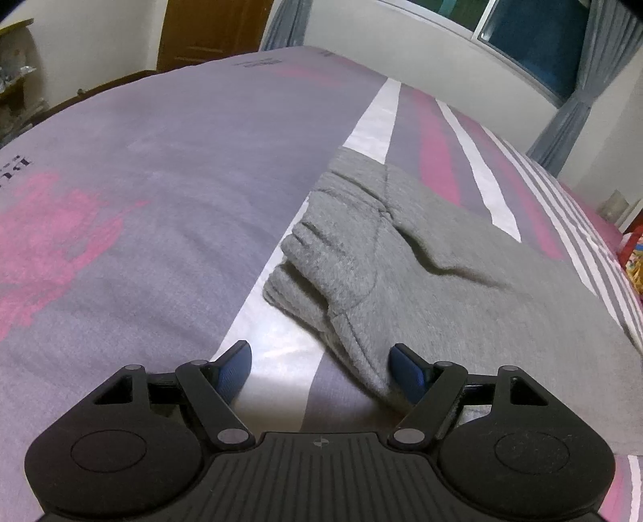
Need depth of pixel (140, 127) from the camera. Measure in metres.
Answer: 0.210 metres.
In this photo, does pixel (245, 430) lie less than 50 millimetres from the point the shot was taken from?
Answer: No.
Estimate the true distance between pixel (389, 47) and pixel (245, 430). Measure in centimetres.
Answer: 199.8 centimetres.
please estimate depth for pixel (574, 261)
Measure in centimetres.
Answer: 35.6 centimetres.
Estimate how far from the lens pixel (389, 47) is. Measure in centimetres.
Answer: 134.6 centimetres.
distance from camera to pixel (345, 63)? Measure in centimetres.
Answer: 80.0 centimetres.
